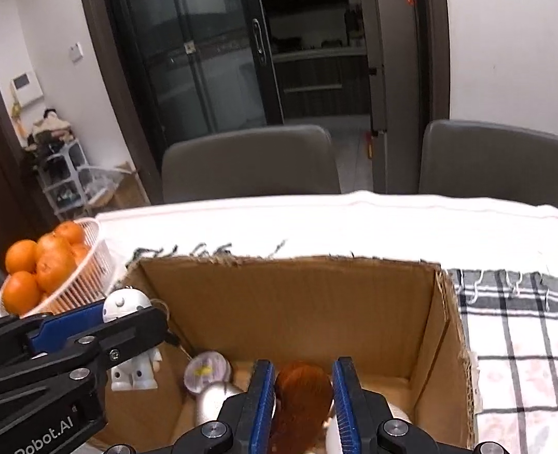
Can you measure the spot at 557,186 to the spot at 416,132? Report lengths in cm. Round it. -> 104 cm
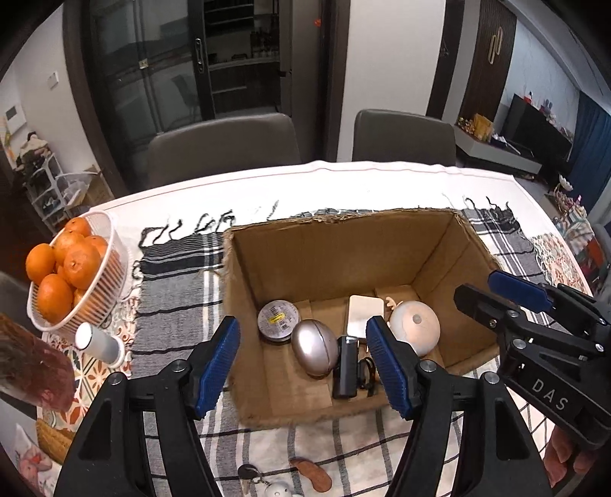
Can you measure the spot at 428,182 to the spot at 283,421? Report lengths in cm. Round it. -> 58 cm
